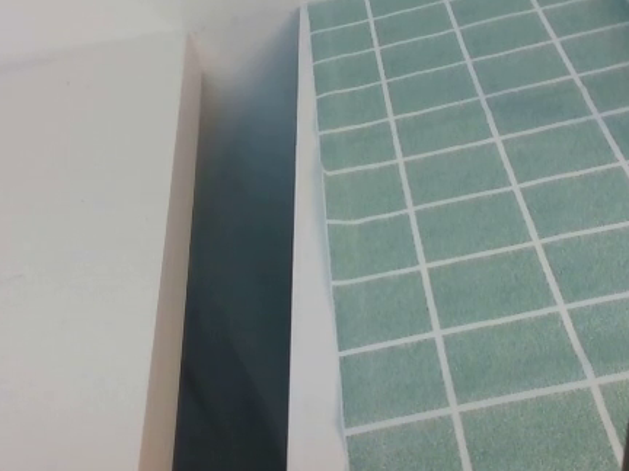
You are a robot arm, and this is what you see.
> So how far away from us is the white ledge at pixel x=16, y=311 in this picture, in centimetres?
44.6
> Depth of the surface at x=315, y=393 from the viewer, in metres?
0.378
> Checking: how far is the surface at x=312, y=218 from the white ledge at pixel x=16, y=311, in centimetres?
15.5
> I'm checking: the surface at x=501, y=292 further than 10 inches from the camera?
Yes
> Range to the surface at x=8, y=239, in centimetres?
49.3
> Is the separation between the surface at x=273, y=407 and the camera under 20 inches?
No
